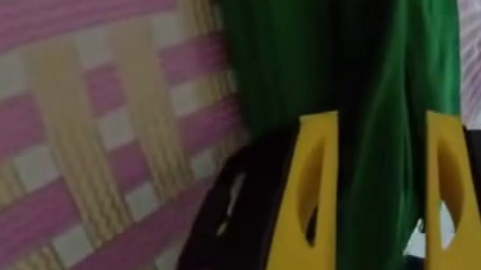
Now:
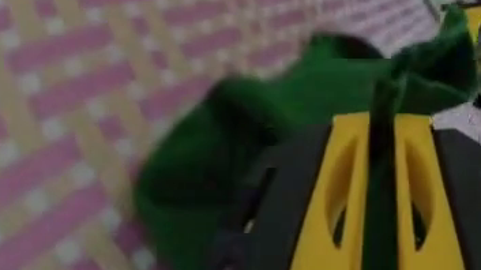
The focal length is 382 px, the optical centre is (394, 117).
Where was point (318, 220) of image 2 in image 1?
moved
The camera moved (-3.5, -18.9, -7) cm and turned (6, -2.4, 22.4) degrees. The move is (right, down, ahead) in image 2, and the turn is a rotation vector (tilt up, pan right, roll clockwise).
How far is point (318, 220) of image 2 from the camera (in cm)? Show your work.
Same point in image 1: it moved, so can't triangulate
Estimated depth ≈ 8.5 cm
